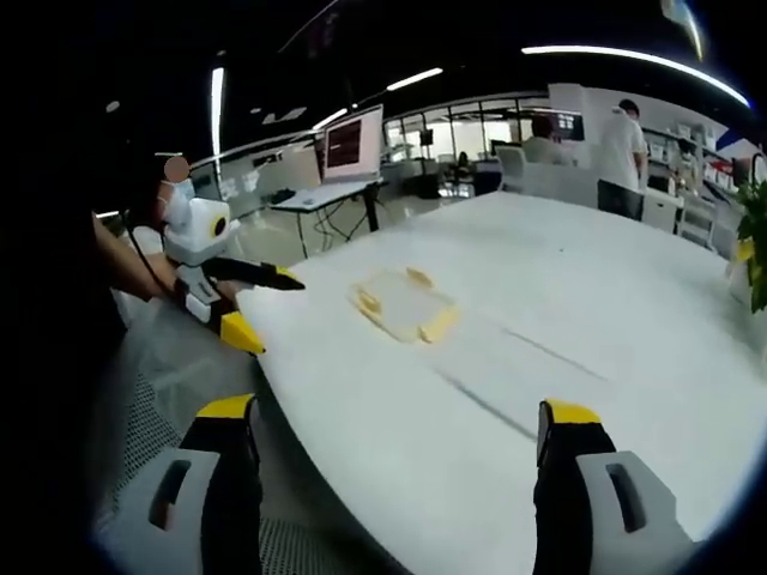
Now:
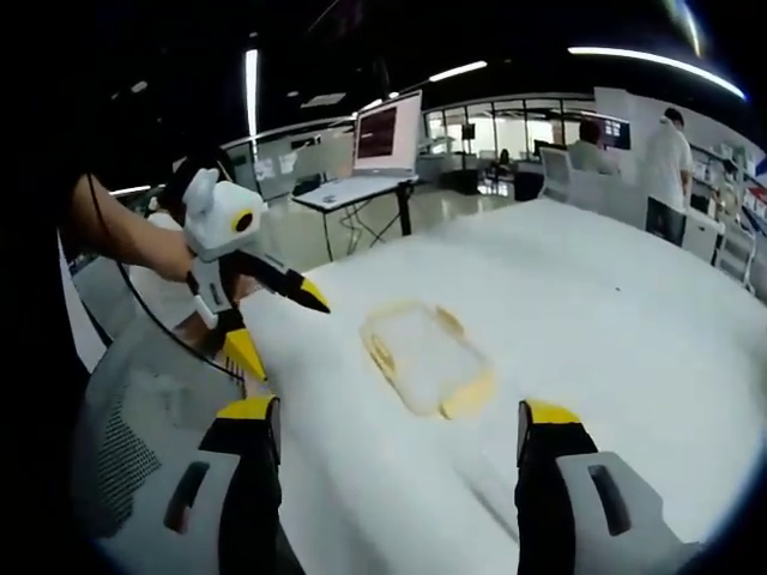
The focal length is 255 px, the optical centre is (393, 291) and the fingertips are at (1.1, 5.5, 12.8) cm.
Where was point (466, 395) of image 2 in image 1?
[441, 325]
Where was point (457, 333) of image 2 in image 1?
[427, 287]
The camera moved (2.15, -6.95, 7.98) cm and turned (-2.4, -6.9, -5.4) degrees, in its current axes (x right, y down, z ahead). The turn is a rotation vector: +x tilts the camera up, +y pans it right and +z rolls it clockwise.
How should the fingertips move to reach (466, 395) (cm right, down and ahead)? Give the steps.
Same point in image 1: (441, 325)
Lens distortion: too large to triangulate
Depth by eye ≈ 24.2 cm
Right of the camera ≈ 7.6 cm
Down from the camera ≈ 10.8 cm
From the fingertips = (right, down, depth) - fingertips = (7.6, 10.8, 24.2) - (1.1, 5.5, 12.8) = (6.5, 5.3, 11.4) cm
If I closed now, would that point be between the fingertips? no
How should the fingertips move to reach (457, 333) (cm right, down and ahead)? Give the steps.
Same point in image 1: (427, 287)
Lens distortion: small
With the camera's turn undone = (427, 287) rotated by (2.4, 6.9, 5.4) degrees = (460, 281)
Parallax in y = 281 - 333 = -52 px
Pixels from centre = 281 - 291 = -10 px
Depth = (focal length × move down - pixels from centre × move ahead) / parallax = (255 × (-6.95) - (-10) × 7.98) / (-52) = (-1772.25 - (-79.8)) / (-52) = -1692.45 / (-52) = 32.5 cm
Right of the camera ≈ 8.4 cm
Down from the camera ≈ 5.5 cm
From the fingertips = (right, down, depth) - fingertips = (8.4, 5.5, 32.5) - (1.1, 5.5, 12.8) = (7.3, 0.0, 19.7) cm
If I closed now, would that point be between the fingertips? no
